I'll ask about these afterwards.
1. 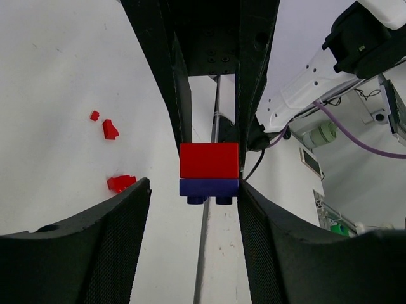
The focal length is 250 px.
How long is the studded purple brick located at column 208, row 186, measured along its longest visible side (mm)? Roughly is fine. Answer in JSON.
{"result_mm": 30}
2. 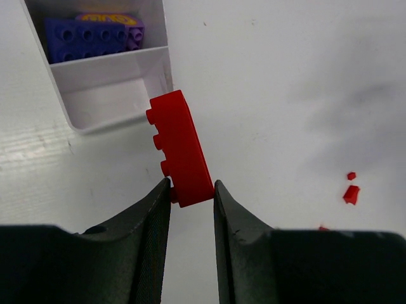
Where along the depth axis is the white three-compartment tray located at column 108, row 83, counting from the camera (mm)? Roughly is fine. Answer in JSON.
{"result_mm": 267}
